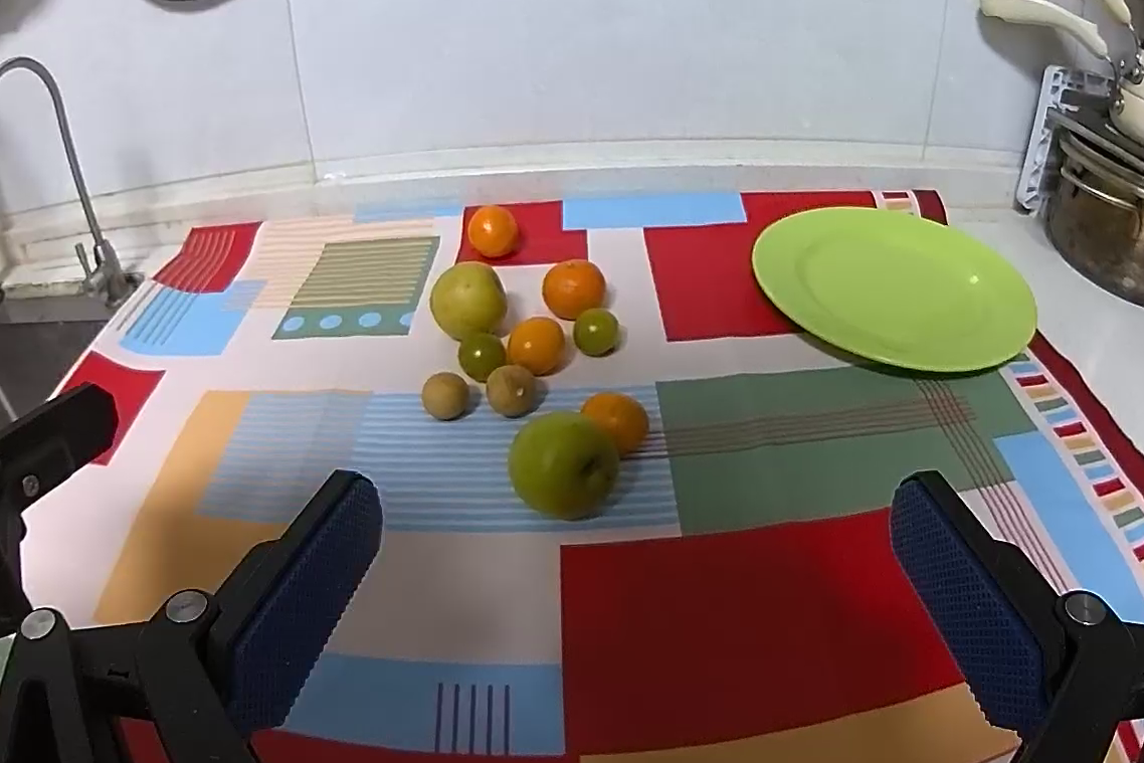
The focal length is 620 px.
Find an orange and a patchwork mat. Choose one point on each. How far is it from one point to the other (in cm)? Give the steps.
Orange: at (616, 418), depth ≈ 29.9 cm
Patchwork mat: at (757, 603), depth ≈ 23.6 cm
Difference in the image plane ≈ 9.3 cm
Depth difference = 29.9 - 23.6 = 6.3 cm
Total distance = √(difference in the image plane² + depth difference²) = √(9.3² + 6.3²) = 11.2 cm
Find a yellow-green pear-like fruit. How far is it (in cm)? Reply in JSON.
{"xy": [466, 299], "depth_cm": 36.7}
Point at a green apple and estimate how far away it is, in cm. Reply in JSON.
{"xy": [564, 464], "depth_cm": 25.5}
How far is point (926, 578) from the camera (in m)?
0.088
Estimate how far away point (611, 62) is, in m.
0.496
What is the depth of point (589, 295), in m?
0.400
